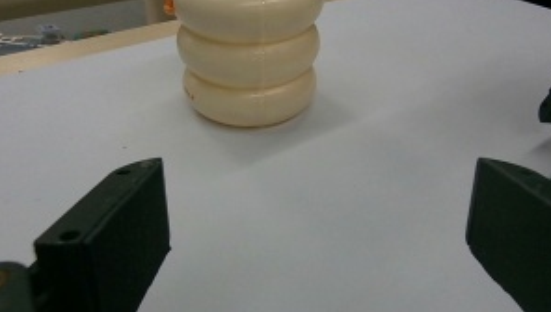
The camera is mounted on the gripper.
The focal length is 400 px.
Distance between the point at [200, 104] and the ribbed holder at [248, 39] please 6.7 centimeters.
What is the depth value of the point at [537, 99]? 33.9 centimeters.
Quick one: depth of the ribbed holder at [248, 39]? 24.8 centimeters.
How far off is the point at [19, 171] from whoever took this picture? 25.8 centimeters.
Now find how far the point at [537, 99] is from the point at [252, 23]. 26.1 centimeters.
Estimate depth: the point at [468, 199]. 24.3 centimeters.
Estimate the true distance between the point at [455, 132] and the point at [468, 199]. 7.3 centimeters.
